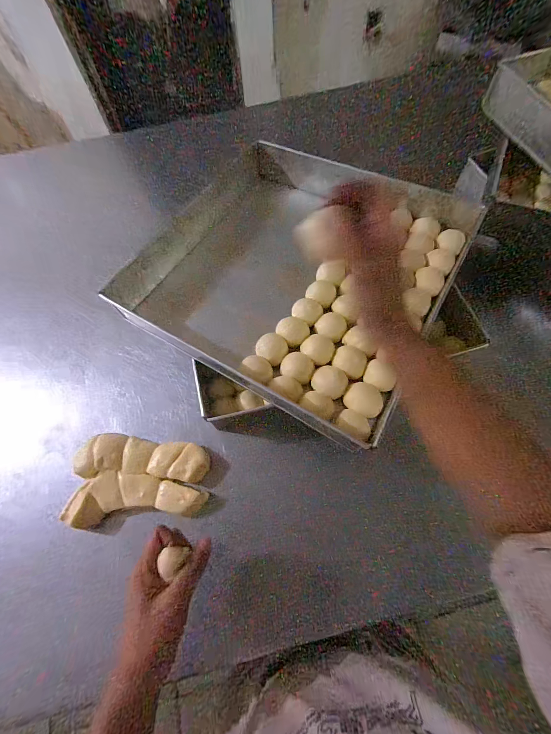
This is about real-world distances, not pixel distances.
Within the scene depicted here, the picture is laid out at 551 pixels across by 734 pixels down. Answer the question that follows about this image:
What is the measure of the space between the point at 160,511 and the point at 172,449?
7.7 centimetres

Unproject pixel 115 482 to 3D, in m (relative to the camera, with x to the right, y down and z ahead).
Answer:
(-0.213, 0.154, 0.400)

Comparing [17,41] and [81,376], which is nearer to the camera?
[81,376]

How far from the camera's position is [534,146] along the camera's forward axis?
1.596ft

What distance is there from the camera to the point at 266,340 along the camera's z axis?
0.417m

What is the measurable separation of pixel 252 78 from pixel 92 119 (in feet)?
4.161

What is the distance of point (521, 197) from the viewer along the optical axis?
51.2 centimetres

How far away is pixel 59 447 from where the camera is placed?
450 millimetres

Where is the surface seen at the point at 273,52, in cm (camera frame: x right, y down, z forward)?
(-0.7, -102.6, 97.4)

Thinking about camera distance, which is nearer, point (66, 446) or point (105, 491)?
point (105, 491)

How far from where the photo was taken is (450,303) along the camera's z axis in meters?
0.437

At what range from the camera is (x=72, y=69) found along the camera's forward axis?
1606 millimetres

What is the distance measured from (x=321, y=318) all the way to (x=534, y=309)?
402mm

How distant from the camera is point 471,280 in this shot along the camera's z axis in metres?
0.595

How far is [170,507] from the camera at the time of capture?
1.254 ft

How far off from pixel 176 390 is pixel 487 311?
60.3 centimetres

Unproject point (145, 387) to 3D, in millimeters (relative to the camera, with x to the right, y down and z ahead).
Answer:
(-213, 33, 489)

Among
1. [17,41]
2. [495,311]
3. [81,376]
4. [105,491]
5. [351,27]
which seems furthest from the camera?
[17,41]

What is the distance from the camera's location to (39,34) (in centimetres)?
148.6

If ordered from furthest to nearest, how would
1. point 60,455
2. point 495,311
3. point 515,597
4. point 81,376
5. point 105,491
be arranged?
point 495,311
point 81,376
point 60,455
point 105,491
point 515,597

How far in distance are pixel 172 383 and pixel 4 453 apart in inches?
10.32

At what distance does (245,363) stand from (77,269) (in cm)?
137.3

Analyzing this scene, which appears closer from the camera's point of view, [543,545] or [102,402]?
[543,545]
